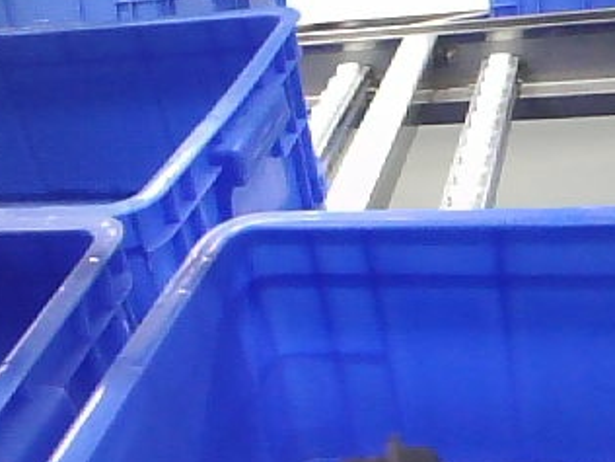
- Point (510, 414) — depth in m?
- Around 0.498 m
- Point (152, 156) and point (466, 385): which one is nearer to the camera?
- Point (466, 385)
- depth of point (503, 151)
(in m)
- Around 0.951 m
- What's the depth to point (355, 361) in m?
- Around 0.507 m
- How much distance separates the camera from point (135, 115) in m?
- Around 0.852 m
